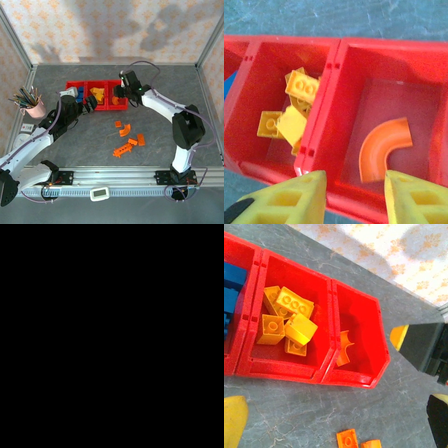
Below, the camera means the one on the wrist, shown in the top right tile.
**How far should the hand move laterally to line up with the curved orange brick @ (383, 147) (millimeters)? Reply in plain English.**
Compared with the fingertips, the curved orange brick @ (383, 147) sits off to the side by 32 mm to the right.

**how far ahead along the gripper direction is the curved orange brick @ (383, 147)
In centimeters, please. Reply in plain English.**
The forward distance from the fingertips along the tool axis to the curved orange brick @ (383, 147) is 10.1 cm.

